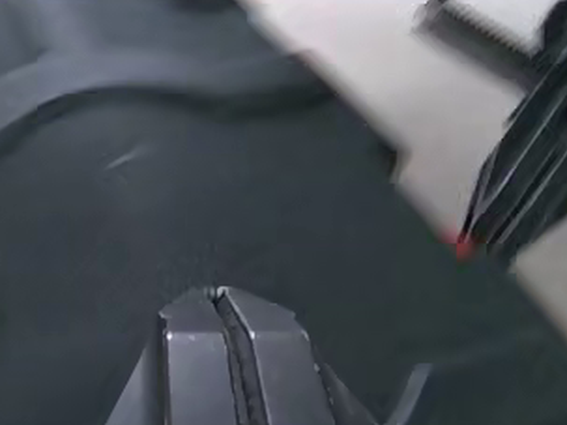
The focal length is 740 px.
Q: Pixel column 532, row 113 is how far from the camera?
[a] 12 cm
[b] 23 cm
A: [b] 23 cm
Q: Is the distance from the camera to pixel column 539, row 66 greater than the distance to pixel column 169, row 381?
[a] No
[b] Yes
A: [b] Yes
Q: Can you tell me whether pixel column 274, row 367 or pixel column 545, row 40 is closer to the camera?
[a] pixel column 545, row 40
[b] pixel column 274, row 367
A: [b] pixel column 274, row 367
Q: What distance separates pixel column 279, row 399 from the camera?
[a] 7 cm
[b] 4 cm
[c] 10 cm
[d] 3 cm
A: [a] 7 cm
